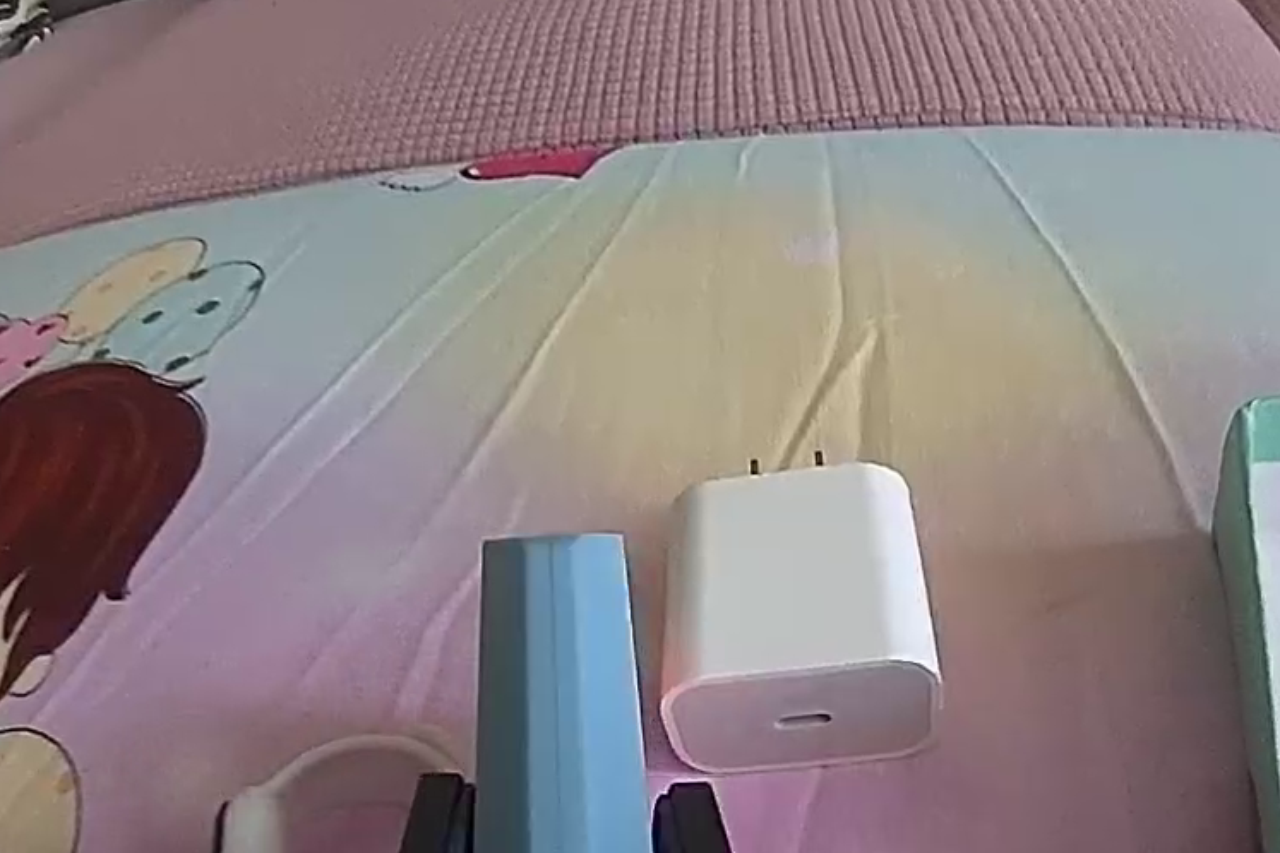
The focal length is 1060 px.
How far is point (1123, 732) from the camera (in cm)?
14.8
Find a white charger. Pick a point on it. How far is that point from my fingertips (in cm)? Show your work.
Where the fingertips would meet: pixel (560, 825), depth ≈ 12.9 cm
White charger: pixel (794, 656), depth ≈ 15.0 cm
Ahead = object depth - fingertip depth = 15.0 - 12.9 = 2.1 cm
Right of the fingertips ≈ 3.4 cm
Down from the fingertips ≈ -1.9 cm
Distance = √(ahead² + right² + down²) = √(2.1² + 3.4² + (-1.9)²) = 4.4 cm
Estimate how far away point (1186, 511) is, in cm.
17.0
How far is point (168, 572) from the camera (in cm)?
23.3
